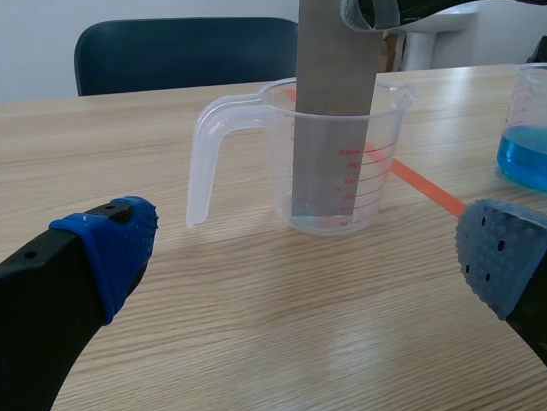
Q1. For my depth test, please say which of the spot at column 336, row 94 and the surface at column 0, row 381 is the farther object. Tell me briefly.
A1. It's the spot at column 336, row 94.

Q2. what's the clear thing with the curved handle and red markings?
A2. it's a plastic measuring jug.

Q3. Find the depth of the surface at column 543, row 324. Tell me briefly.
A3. It's about 0.083 m away.

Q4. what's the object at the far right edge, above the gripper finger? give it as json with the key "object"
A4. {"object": "clear container with blue liquid"}

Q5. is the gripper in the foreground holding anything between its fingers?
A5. no, its fingers are open and there's nothing gripped between them.

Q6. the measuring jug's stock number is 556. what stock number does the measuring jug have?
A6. stock number 556

